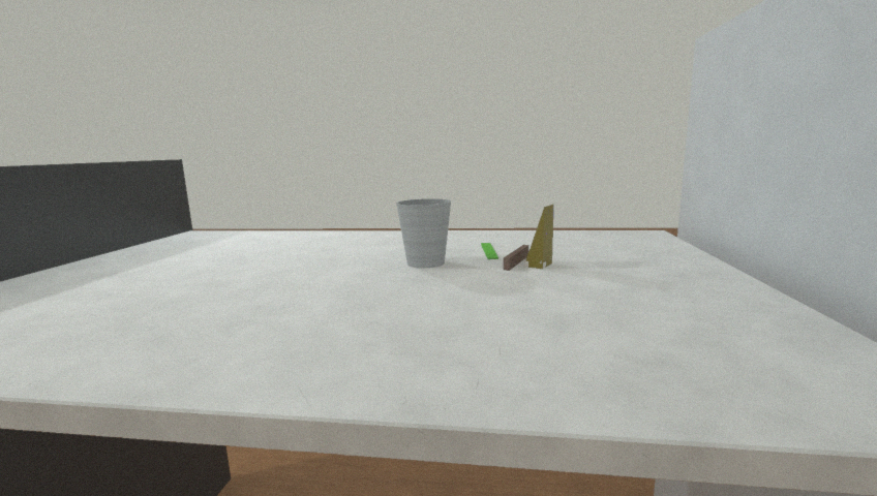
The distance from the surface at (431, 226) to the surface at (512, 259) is 13.8 centimetres.
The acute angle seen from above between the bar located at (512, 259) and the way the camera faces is 28°.
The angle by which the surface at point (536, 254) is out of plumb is 0°.
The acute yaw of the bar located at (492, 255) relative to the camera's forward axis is 0°.
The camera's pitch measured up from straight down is 77°.
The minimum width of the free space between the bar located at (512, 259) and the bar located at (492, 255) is 3.0 centimetres.
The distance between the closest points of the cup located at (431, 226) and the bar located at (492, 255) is 7.4 centimetres.
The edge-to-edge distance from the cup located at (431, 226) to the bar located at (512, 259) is 10.0 centimetres.
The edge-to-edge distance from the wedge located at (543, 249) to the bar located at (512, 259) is 1.3 centimetres.
